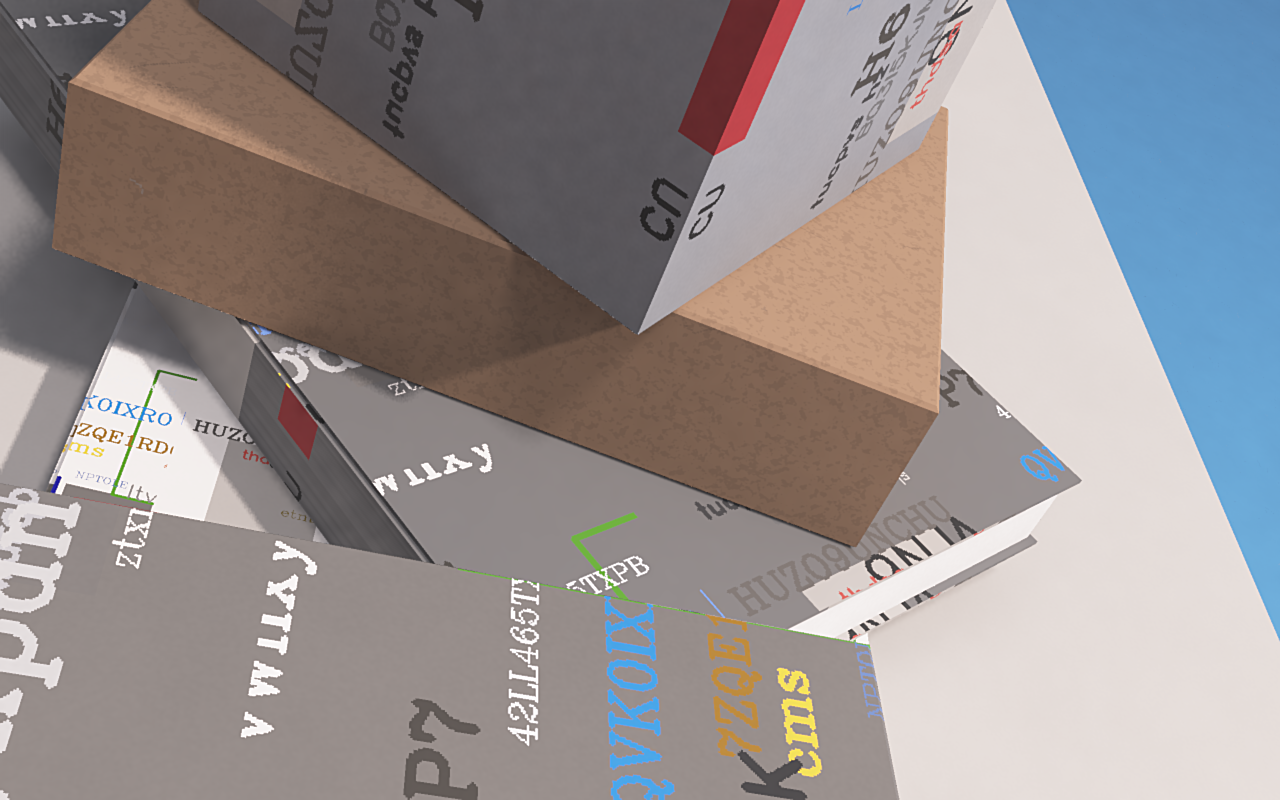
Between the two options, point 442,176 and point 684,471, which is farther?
point 684,471

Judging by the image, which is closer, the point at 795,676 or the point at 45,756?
the point at 45,756

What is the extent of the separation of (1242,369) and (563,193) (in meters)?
1.621

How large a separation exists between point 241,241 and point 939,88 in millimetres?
144

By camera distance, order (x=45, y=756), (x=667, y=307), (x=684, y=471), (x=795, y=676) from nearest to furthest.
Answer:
(x=45, y=756) → (x=795, y=676) → (x=667, y=307) → (x=684, y=471)

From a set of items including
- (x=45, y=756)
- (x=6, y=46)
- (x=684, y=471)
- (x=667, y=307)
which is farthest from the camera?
(x=6, y=46)

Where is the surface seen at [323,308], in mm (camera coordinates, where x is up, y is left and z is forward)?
(16, 57, 279)

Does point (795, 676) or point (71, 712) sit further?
point (795, 676)

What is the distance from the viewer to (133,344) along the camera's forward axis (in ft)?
0.988

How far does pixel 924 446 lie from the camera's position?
1.062 ft

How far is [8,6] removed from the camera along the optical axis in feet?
1.091

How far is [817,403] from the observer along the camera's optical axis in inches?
10.75

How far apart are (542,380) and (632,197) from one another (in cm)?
4.9

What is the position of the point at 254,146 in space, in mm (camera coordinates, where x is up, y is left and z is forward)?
(43, 65, 261)

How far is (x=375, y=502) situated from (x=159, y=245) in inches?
2.43

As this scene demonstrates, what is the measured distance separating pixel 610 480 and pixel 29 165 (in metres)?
0.163

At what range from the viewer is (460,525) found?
0.265 metres

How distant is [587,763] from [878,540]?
0.138 m

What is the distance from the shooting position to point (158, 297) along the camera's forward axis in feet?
1.011

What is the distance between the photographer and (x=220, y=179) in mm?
266

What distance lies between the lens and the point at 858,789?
0.588 feet

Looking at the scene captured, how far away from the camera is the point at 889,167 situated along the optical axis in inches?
12.80

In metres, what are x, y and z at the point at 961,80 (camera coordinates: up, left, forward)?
(0.112, -0.113, 0.544)
